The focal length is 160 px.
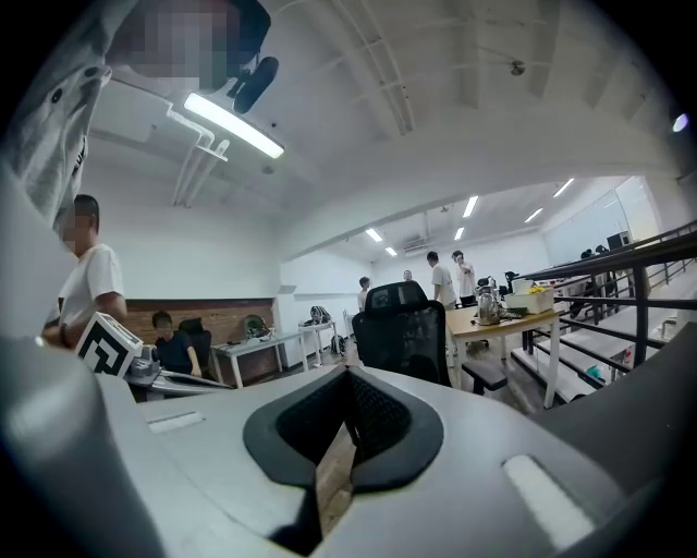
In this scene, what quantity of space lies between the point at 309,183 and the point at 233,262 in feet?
6.20

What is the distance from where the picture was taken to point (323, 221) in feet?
8.54

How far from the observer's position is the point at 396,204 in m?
2.06

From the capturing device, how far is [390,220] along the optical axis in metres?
2.24

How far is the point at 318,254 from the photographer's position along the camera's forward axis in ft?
14.44

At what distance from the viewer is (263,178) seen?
2259 millimetres

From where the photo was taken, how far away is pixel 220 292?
6.991 ft

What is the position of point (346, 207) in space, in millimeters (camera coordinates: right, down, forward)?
(-32, -1185, 2406)

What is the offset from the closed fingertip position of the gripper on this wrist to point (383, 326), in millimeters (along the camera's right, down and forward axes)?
(202, 182, 791)

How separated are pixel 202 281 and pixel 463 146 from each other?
412.4cm

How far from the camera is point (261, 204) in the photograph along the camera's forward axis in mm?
2808

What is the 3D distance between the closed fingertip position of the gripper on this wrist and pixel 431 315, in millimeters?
875

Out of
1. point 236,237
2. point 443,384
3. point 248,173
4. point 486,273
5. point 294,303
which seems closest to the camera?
point 443,384

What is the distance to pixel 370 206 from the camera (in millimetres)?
2226

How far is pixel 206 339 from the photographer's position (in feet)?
4.61

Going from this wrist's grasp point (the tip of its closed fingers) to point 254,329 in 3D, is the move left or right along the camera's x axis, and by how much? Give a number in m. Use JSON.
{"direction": "left", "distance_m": 1.351}

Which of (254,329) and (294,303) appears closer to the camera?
(254,329)

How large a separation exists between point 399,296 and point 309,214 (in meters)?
2.46

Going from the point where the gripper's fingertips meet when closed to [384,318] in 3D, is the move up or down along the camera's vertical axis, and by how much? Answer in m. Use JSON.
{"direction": "down", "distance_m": 0.140}

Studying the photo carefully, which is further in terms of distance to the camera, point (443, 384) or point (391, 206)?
point (391, 206)

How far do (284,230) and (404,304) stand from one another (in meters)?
2.91

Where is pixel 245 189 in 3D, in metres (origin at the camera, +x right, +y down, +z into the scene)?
(-1.764, -1.630, 2.321)

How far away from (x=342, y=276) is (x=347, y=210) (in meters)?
2.95

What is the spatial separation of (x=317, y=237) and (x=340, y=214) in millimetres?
537

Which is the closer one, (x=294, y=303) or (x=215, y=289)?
(x=215, y=289)

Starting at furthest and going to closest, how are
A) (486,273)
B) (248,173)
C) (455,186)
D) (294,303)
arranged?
(486,273)
(294,303)
(248,173)
(455,186)

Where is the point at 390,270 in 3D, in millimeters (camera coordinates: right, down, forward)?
(1564, -514, 6101)
